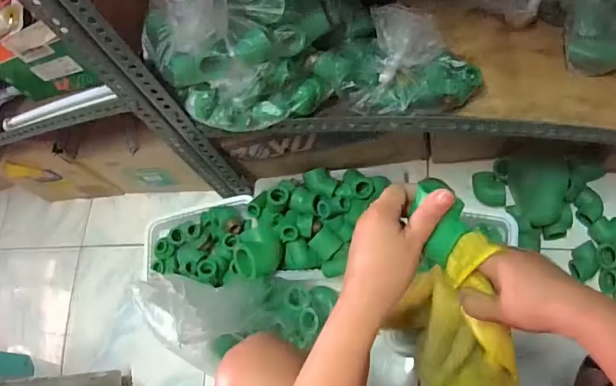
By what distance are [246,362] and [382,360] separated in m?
0.392

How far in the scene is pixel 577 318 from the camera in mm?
311

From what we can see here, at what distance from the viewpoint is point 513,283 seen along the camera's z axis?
341 millimetres

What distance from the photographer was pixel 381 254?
0.371 m

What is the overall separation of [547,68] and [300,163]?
0.443 m

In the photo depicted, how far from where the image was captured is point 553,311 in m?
0.321

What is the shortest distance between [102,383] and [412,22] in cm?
81.1

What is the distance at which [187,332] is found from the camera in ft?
1.912

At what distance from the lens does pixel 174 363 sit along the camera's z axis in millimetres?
918

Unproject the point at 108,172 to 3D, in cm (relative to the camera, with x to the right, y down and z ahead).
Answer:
(-46.0, -6.3, 102.9)

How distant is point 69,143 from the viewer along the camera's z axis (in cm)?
90.3

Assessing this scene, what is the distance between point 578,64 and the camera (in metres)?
0.582

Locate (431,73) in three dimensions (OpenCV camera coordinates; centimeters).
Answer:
(15.3, -15.8, 58.3)

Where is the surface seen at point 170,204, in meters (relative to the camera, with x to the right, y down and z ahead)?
(-0.326, 0.019, 1.088)

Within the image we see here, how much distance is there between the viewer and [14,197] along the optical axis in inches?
51.06
